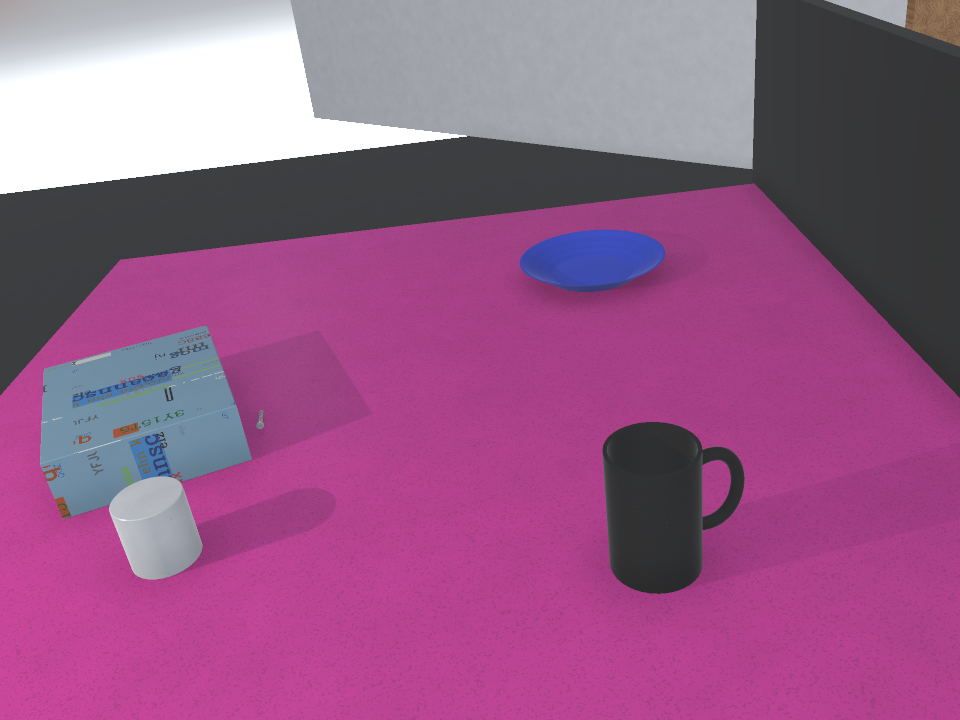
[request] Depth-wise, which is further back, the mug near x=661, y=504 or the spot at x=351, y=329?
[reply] The spot at x=351, y=329
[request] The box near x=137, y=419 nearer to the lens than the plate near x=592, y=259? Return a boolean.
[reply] True
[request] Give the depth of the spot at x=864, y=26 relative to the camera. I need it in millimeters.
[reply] 922 mm
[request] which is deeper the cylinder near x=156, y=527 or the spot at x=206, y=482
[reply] The spot at x=206, y=482
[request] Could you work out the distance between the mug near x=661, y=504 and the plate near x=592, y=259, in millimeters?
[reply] 621 mm
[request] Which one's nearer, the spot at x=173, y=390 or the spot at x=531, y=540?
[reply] The spot at x=531, y=540
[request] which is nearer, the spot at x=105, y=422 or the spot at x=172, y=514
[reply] The spot at x=172, y=514
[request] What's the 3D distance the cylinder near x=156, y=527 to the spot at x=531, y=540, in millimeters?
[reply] 292 mm
